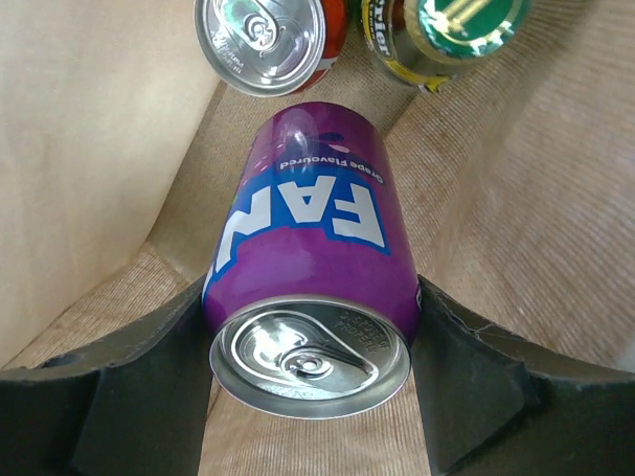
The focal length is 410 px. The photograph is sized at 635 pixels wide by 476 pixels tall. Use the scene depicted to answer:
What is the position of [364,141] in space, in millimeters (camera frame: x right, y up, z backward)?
(18, 37, -156)

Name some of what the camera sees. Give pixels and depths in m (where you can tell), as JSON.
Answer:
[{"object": "green-and-yellow can", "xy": [455, 25]}, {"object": "purple Fanta can", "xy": [311, 252], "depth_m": 0.103}, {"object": "red can", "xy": [265, 37], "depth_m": 0.165}]

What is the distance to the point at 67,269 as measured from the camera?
0.774ft

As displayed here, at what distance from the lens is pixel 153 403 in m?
0.08

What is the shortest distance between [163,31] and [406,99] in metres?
0.15

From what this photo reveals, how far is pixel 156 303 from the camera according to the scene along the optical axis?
288mm

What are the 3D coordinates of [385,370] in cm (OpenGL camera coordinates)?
(1.9, -3.6, -11.1)

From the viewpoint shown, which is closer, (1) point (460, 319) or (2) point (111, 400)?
(2) point (111, 400)

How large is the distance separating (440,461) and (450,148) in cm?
16.4

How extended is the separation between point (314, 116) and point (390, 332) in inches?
3.71

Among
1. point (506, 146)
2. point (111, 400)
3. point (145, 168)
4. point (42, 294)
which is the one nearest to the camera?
point (111, 400)

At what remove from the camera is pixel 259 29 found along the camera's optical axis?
0.17 m

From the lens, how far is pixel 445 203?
21.4cm

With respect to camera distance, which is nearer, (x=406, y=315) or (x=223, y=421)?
(x=406, y=315)

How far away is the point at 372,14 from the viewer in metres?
0.15

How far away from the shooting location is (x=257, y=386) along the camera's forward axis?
0.385 feet

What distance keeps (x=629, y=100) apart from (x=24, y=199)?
23.3 cm

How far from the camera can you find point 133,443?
0.237 ft
